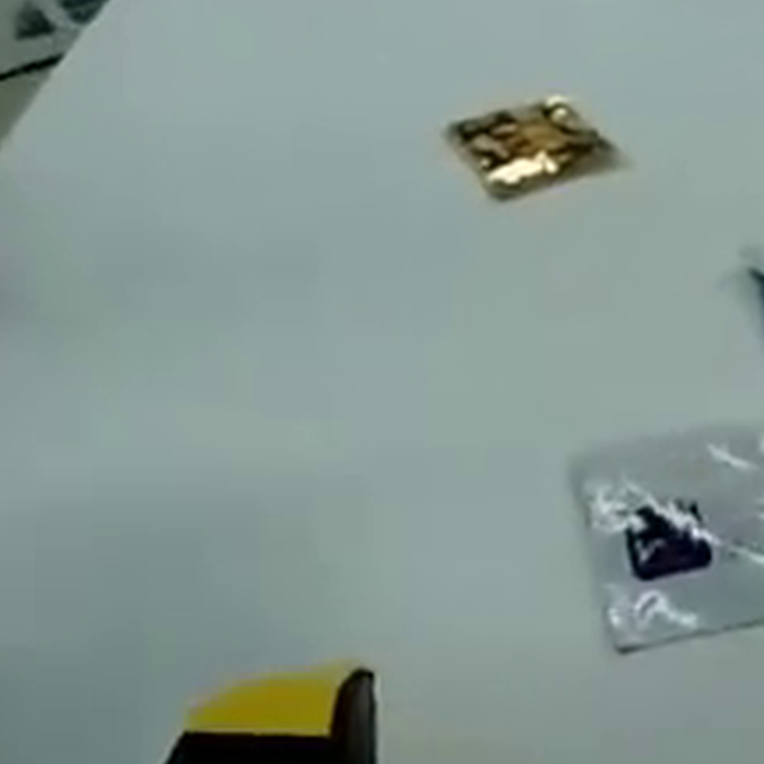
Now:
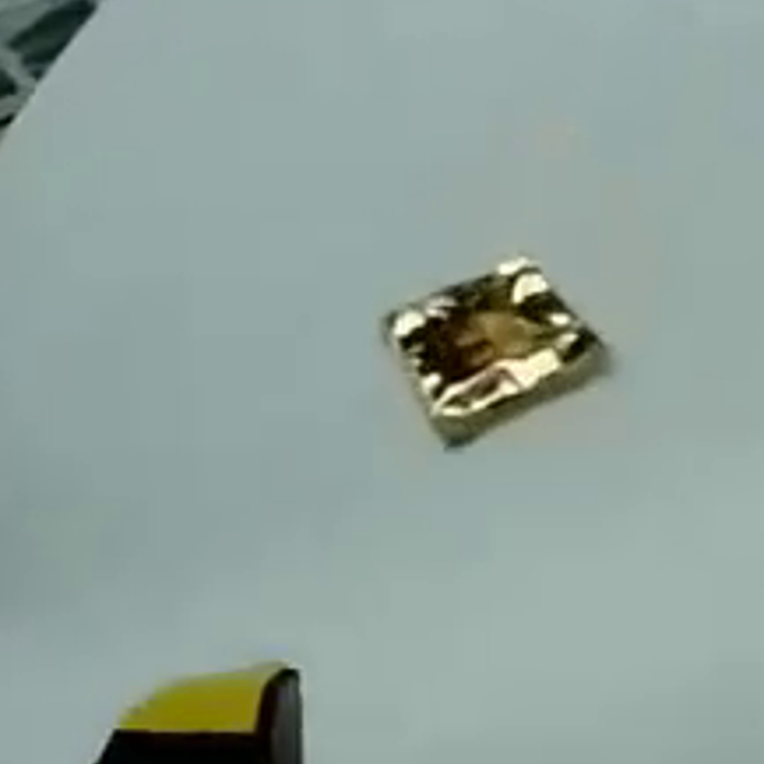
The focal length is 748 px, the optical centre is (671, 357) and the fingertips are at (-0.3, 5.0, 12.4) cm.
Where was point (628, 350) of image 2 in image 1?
[641, 155]
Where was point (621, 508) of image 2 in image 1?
[626, 241]
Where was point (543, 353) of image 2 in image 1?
[573, 152]
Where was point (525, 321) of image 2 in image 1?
[559, 132]
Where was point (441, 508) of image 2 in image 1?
[490, 234]
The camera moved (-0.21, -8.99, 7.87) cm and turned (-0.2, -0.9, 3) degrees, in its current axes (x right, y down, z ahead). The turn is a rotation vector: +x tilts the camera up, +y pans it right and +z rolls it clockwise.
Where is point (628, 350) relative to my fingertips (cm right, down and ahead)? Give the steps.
In image 1: (641, 155)
Lens distortion: small
Corrected for the turn = (641, 155) rotated by (0.2, 0.9, -3) degrees = (642, 154)
Shift in y = 154 - 350 = -196 px
Pixels from centre = 154 - 357 = -203 px
Depth = (focal length · move down - pixels from centre · move ahead) / shift = (748 · (-8.99) - (-203) · 7.87) / (-196) = (-6724.52 - (-1597.61)) / (-196) = -5126.91 / (-196) = 26.2 cm
Right of the camera = (x - centre x) · depth / focal length = (628 - 671) · 26.2 / 748 = -1.5 cm
Down from the camera = (y - centre y) · depth / focal length = (350 - 357) · 26.2 / 748 = -0.2 cm
Offset = (right, down, depth) - fingertips = (-1.5, -0.2, 26.2) - (-0.3, 5.0, 12.4) = (-1.2, -5.2, 13.8) cm
Between the fingers? no
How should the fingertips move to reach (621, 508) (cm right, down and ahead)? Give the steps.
In image 1: (626, 241)
Lens distortion: small
Corrected for the turn = (626, 241) rotated by (0.2, 0.9, -3) degrees = (632, 241)
Shift in y = 241 - 508 = -267 px
Pixels from centre = 241 - 357 = -116 px
Depth = (focal length · move down - pixels from centre · move ahead) / shift = (748 · (-8.99) - (-116) · 7.87) / (-267) = (-6724.52 - (-912.92)) / (-267) = -5811.6 / (-267) = 21.8 cm
Right of the camera = (x - centre x) · depth / focal length = (621 - 671) · 21.8 / 748 = -1.5 cm
Down from the camera = (y - centre y) · depth / focal length = (508 - 357) · 21.8 / 748 = 4.4 cm
Offset = (right, down, depth) - fingertips = (-1.5, 4.4, 21.8) - (-0.3, 5.0, 12.4) = (-1.2, -0.6, 9.4) cm
Between the fingers? no
